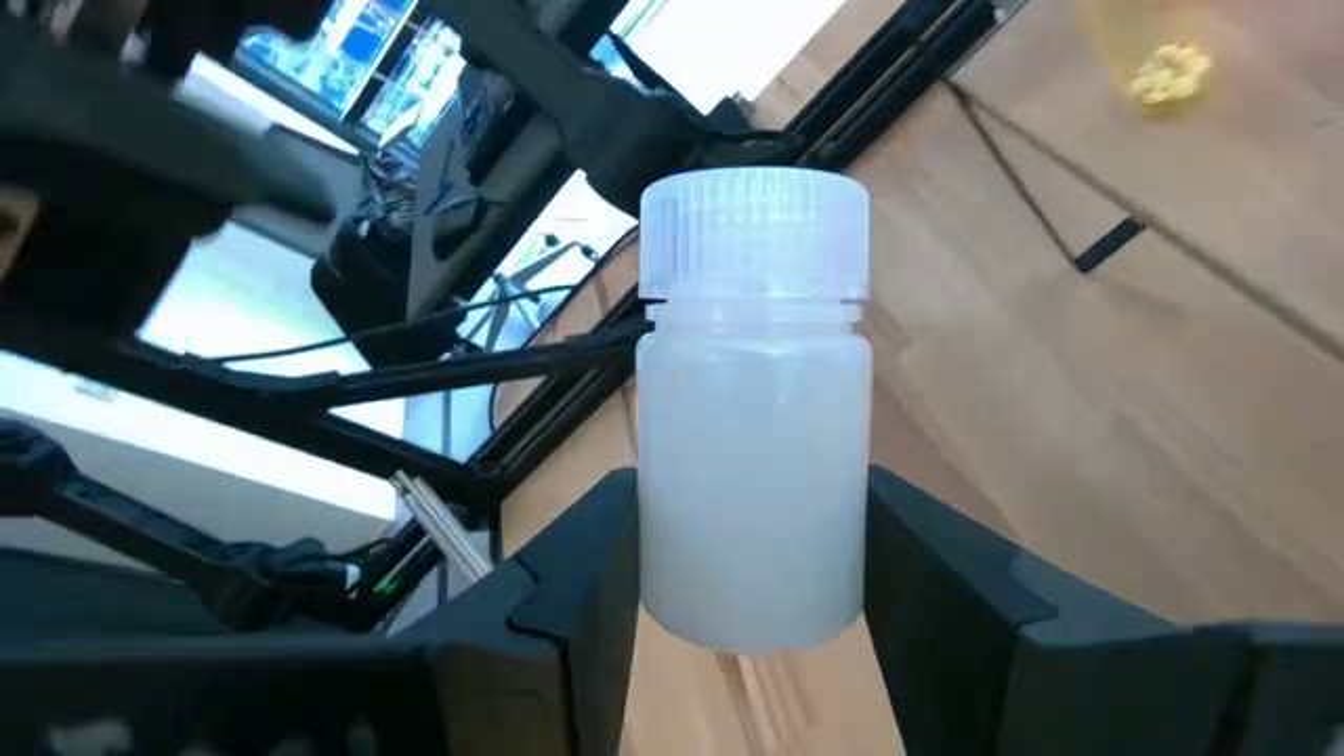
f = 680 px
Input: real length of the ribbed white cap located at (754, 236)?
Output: 31 mm
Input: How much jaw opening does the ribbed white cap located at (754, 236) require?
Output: 16 mm
